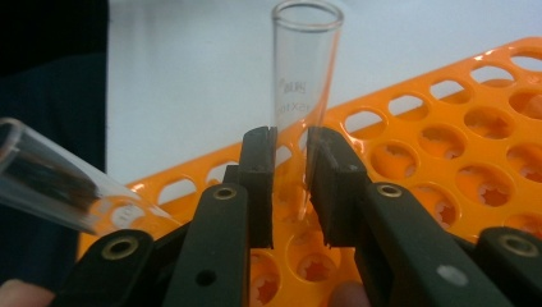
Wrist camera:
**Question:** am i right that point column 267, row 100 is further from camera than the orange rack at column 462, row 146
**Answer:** Yes.

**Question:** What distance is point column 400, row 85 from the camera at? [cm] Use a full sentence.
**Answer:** The depth of point column 400, row 85 is 13.7 centimeters.

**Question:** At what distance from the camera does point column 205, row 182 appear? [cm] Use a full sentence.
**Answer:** Point column 205, row 182 sits 12.4 centimeters from the camera.

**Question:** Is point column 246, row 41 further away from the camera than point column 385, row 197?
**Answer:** Yes.

